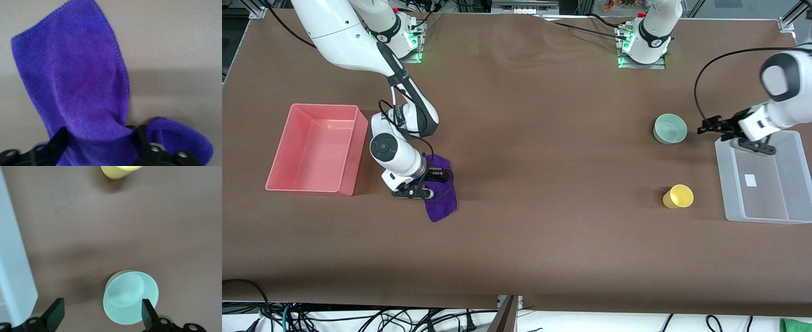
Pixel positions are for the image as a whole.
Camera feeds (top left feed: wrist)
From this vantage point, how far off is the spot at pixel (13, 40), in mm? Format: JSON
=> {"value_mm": 140}
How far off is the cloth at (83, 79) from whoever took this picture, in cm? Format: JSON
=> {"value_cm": 13.3}
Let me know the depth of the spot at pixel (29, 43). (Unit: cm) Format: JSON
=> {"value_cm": 14.1}
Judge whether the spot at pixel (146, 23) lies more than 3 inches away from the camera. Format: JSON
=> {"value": true}
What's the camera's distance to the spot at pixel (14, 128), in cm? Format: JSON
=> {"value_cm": 16.4}
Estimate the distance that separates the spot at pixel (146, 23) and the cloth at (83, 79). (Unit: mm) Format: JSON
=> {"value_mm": 85}
